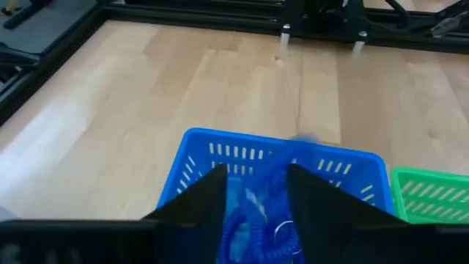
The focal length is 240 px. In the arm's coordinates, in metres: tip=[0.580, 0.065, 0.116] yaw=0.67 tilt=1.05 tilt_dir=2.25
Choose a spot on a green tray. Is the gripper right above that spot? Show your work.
Green tray: pixel (430, 193)
Spot straight below the gripper: (252, 239)
Gap right in the picture ≈ 0.135 m
Gap up in the picture ≈ 0.024 m
Picture right, in the arm's axes = (cos(yaw), sin(yaw)) = (cos(0.67), sin(0.67)) = (0.784, 0.621)
Picture up, in the arm's axes = (-sin(yaw), cos(yaw)) = (-0.621, 0.784)
Move = gap right × picture right + gap up × picture up = 0.135 × (0.784, 0.621) + 0.024 × (-0.621, 0.784) = (0.091, 0.103) m
Target = tip + move = (0.580, 0.065) + (0.091, 0.103) = (0.671, 0.168) m
Length of the move = √(0.091² + 0.103²) = 0.137 m
Lined up (within 0.02 m)? 0.137 ≥ 0.02, so no
